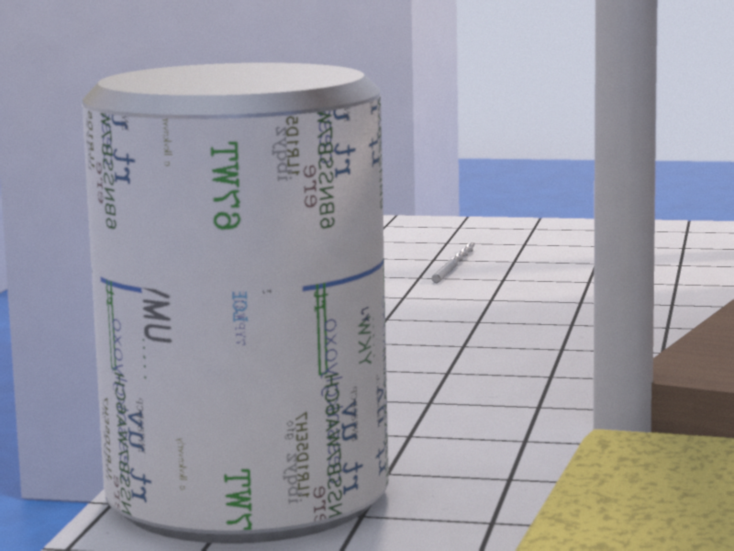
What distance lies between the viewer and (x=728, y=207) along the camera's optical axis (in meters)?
4.32

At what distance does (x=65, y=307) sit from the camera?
93.91 inches

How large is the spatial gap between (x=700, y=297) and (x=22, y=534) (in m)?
1.77

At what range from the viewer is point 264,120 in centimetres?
43.0

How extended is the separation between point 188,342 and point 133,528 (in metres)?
0.06

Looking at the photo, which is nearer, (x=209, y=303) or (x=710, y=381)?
(x=209, y=303)

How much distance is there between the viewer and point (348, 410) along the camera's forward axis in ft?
1.50

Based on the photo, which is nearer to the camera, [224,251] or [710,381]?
[224,251]

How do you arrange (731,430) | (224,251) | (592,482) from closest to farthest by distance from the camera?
(592,482) < (224,251) < (731,430)

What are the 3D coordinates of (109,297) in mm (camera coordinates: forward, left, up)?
(454, 63, -5)

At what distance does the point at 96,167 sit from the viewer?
1.476 feet

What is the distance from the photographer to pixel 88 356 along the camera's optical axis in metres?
2.39

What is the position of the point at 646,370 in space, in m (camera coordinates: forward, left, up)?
(0.525, -0.079, -0.027)

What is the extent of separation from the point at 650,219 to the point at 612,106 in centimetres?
3.4

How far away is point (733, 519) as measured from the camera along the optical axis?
364 mm

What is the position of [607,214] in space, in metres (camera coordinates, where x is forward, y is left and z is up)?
(0.515, -0.067, 0.017)

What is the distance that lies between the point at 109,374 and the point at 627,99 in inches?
6.26

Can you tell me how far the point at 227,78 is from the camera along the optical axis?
0.46 meters

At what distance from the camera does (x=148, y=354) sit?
44.7 centimetres

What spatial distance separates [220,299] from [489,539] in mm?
89

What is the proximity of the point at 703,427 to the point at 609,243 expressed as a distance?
59 millimetres

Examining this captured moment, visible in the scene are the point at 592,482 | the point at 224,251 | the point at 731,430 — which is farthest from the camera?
the point at 731,430

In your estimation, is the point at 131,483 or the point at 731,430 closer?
the point at 131,483
